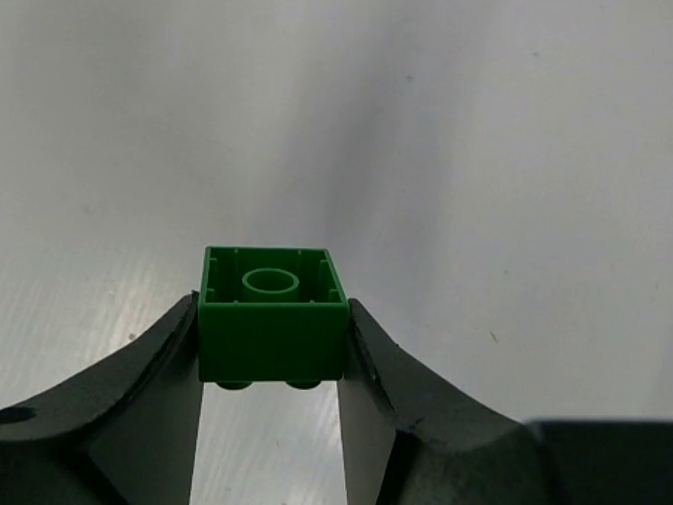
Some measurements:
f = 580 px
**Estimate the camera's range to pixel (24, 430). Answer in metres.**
0.063 metres

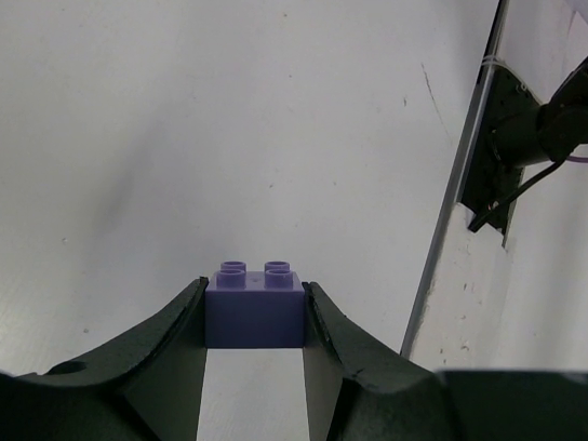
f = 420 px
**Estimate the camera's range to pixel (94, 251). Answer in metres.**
0.288 metres

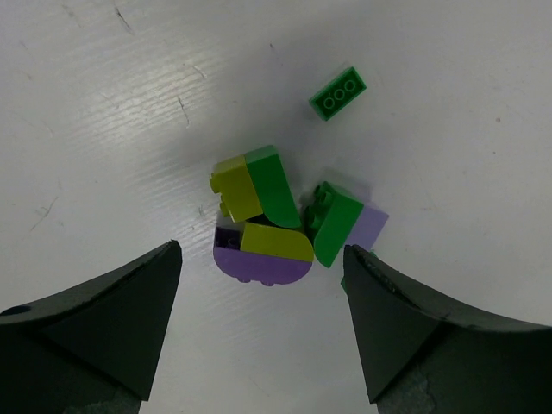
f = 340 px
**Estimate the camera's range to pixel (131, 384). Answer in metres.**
0.099 metres

